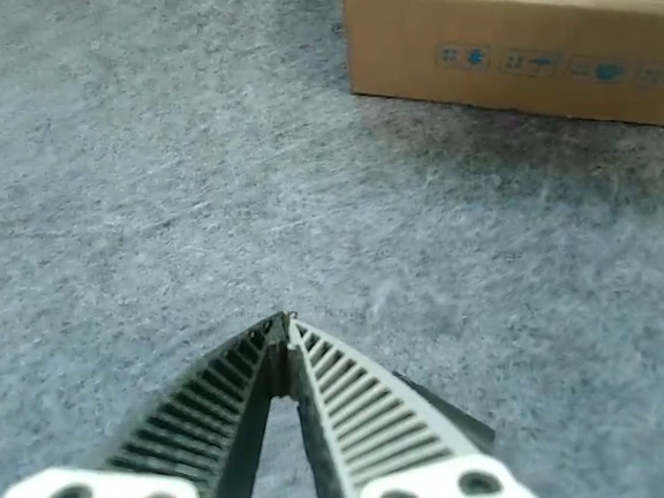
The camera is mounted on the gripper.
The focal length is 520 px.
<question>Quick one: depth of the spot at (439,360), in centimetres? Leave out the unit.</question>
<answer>16.7</answer>
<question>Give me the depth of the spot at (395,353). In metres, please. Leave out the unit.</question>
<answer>0.170</answer>
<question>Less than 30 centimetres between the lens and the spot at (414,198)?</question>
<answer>Yes</answer>
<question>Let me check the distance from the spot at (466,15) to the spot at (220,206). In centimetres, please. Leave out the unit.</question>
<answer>10.9</answer>
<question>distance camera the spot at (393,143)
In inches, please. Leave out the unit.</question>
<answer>8.0</answer>
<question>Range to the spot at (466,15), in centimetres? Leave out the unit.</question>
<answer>17.0</answer>
